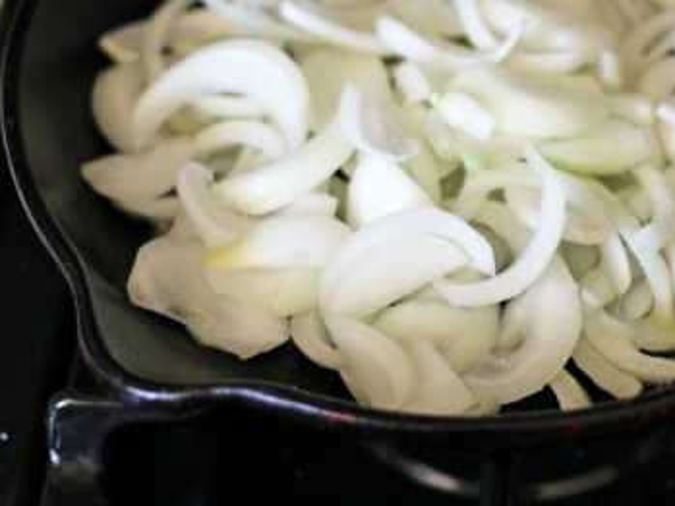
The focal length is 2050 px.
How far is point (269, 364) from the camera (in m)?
0.611
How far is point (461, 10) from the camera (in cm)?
67.4
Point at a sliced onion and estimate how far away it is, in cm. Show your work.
Location: (229, 78)
Edges: (142, 95), (304, 82)
Size in the image = sqrt((304 - 142)^2 + (95 - 82)^2) = 163 px
Real size ≈ 5.2 cm
Distance from the camera = focal length * real size / size in the image = 2050 * 5.2 / 163 = 65.4 cm
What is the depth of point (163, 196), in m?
0.646
